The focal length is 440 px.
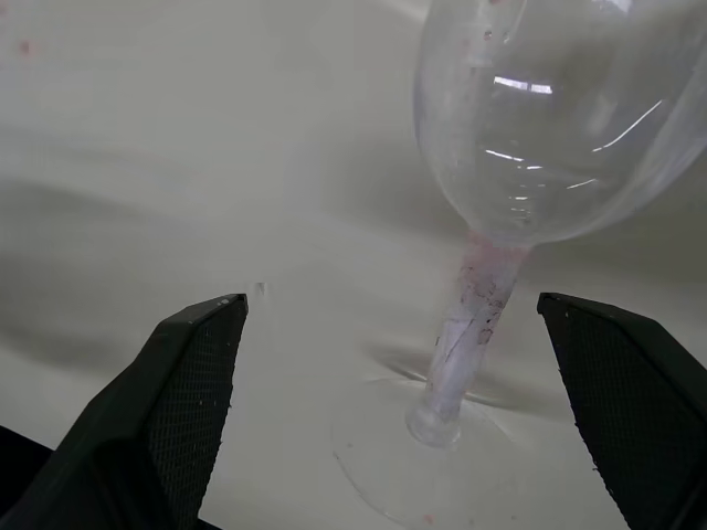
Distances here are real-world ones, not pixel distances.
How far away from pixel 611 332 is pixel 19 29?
0.803 ft

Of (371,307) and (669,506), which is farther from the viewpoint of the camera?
(371,307)

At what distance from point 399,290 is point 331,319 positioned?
36 mm

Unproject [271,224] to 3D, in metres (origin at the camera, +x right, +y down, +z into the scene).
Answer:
(-0.033, -0.017, 0.186)

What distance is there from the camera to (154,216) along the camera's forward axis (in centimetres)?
20.3

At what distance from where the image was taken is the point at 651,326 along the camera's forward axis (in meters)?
0.076

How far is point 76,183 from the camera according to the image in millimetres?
209

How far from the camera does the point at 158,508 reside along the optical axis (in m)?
0.062

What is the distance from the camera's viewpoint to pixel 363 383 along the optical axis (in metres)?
0.202

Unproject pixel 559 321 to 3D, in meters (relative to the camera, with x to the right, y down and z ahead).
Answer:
(0.047, 0.013, 0.096)

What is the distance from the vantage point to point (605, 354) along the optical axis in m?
0.079

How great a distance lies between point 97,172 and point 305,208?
0.105 metres

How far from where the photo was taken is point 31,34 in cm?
18.5

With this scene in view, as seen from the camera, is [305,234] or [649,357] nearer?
[649,357]

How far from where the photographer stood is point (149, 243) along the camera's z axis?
0.209 metres

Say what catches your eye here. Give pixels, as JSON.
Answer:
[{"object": "wine glass", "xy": [519, 166]}]

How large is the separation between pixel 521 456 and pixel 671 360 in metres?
0.131

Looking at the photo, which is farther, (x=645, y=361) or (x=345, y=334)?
(x=345, y=334)
